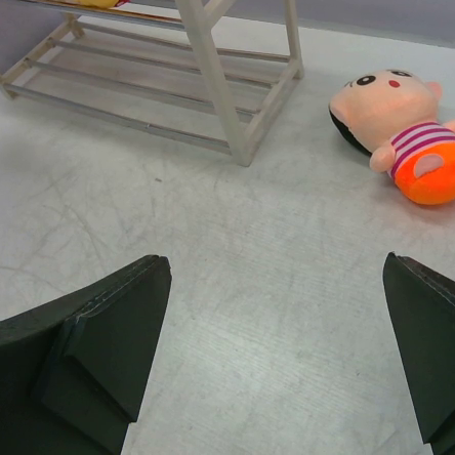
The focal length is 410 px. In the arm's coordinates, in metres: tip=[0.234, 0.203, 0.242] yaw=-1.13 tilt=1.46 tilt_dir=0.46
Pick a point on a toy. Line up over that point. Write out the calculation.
Toy: at (384, 112)
Spot straight below the gripper: (318, 384)
Offset right in the image ≈ 0.087 m
Offset up in the image ≈ 0.245 m
Image right, in the arm's axes = (cos(yaw), sin(yaw)) = (cos(-1.13), sin(-1.13)) = (0.427, -0.904)
Image up, in the arm's axes = (-sin(yaw), cos(yaw)) = (0.904, 0.427)
Move = offset right × image right + offset up × image up = 0.087 × (0.427, -0.904) + 0.245 × (0.904, 0.427) = (0.259, 0.026) m
Target = tip + move = (0.234, 0.203) + (0.259, 0.026) = (0.493, 0.229) m
Distance to move = √(0.259² + 0.026²) = 0.260 m
Lined up before the move (within 0.02 m)? 0.260 ≥ 0.02, so no
